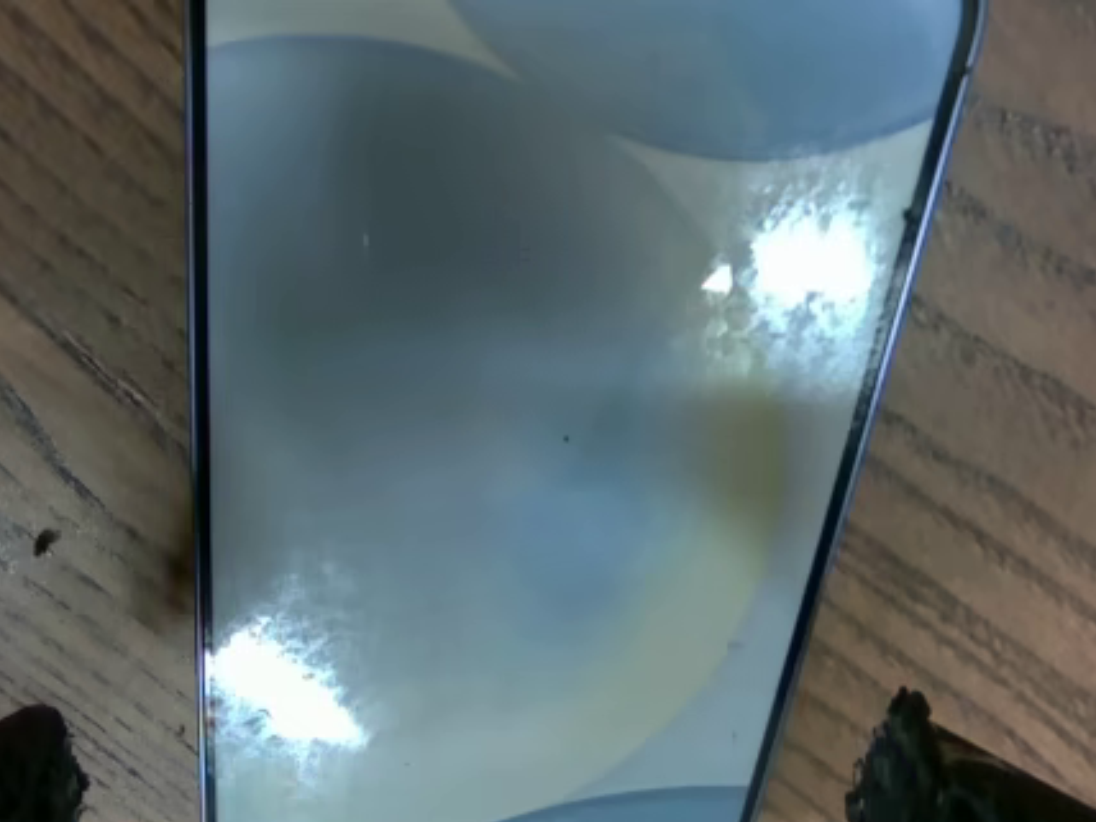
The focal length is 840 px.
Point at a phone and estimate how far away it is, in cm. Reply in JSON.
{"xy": [564, 206], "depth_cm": 8.7}
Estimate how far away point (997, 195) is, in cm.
9.2
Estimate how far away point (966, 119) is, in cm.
8.9
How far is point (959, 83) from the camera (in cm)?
8.8
